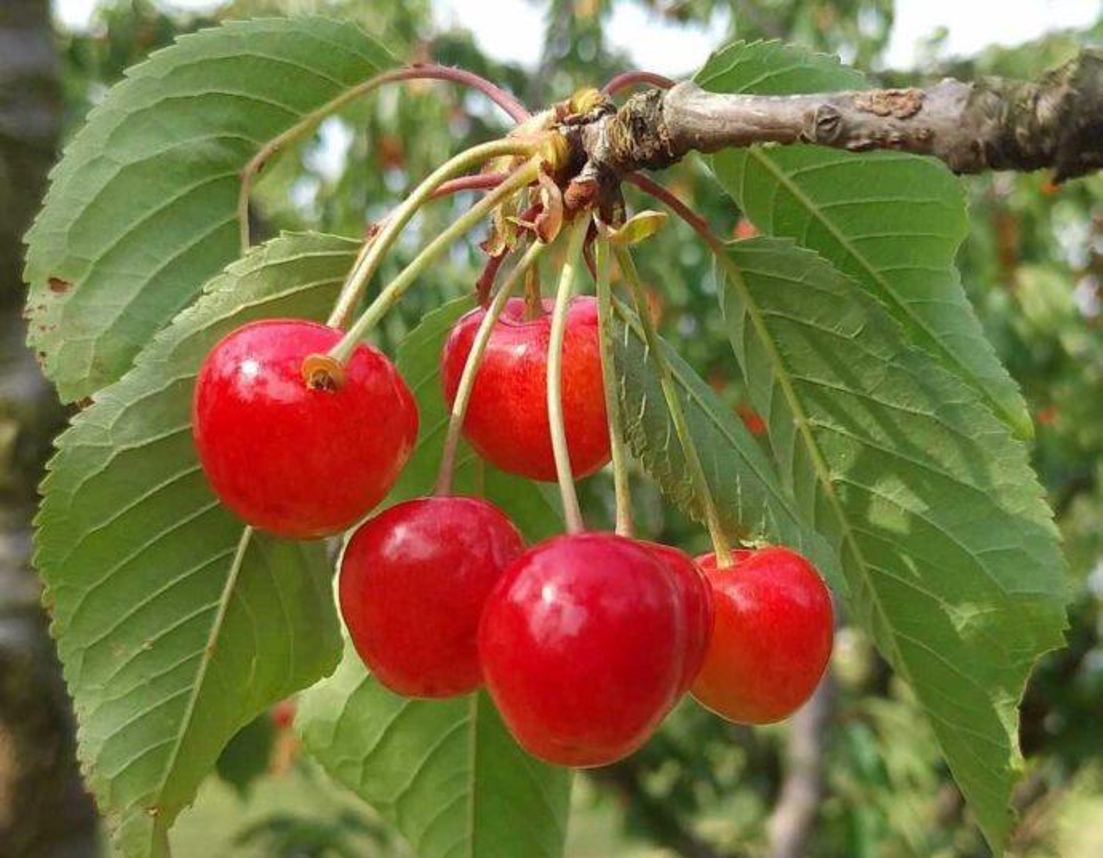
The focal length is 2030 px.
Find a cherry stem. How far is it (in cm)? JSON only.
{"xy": [675, 413], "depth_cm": 23.0}
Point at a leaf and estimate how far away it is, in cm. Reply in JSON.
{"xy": [179, 566], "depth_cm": 23.4}
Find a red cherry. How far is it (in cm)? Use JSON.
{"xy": [582, 647], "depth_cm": 19.4}
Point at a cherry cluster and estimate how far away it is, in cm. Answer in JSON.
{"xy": [472, 561], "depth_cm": 20.9}
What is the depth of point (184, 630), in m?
0.235
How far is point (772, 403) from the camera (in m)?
0.250
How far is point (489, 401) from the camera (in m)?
0.229
